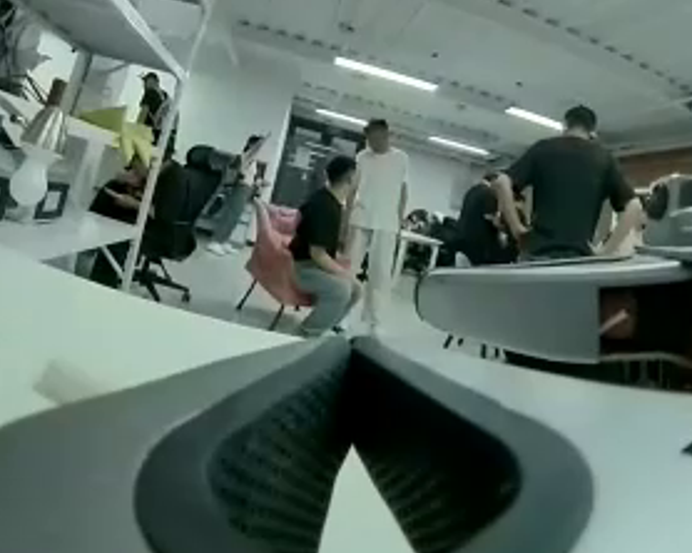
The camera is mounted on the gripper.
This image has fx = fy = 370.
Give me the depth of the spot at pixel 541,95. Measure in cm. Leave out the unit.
390.2
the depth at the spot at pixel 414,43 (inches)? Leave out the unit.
129.9
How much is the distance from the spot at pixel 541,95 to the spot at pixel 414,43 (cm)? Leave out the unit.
183.6
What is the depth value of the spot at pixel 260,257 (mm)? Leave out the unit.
2555
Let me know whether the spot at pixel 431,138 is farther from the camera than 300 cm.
Yep.
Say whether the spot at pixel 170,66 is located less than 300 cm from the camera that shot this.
Yep.
